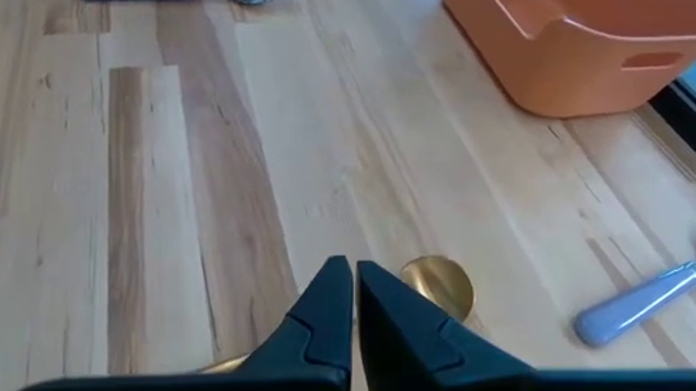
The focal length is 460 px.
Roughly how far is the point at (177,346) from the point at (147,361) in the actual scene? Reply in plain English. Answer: The straight-line distance between the point at (177,346) and the point at (147,361) is 0.5 inches.
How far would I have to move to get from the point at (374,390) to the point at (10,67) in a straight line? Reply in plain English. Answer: The point at (374,390) and the point at (10,67) are 12.5 inches apart.
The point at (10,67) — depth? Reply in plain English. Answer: The point at (10,67) sits 11.1 inches from the camera.
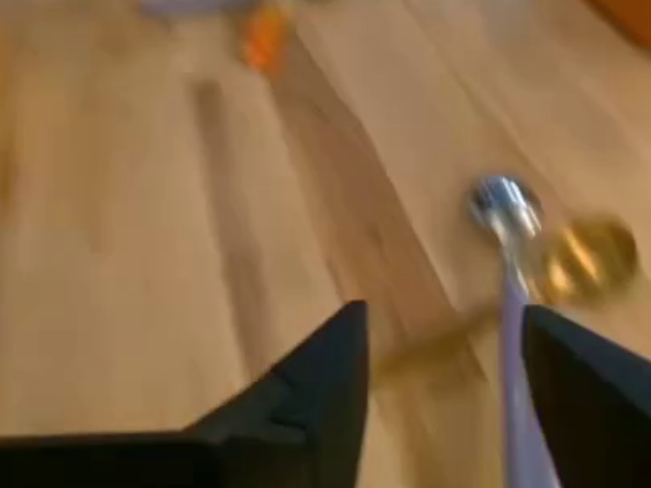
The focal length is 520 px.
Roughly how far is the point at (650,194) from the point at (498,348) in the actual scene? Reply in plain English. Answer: The straight-line distance between the point at (650,194) and the point at (498,348) is 4.7 inches.
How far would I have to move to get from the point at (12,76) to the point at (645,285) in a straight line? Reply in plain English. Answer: The point at (12,76) and the point at (645,285) are 14.7 inches apart.
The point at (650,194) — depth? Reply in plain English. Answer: The point at (650,194) sits 9.4 inches from the camera.
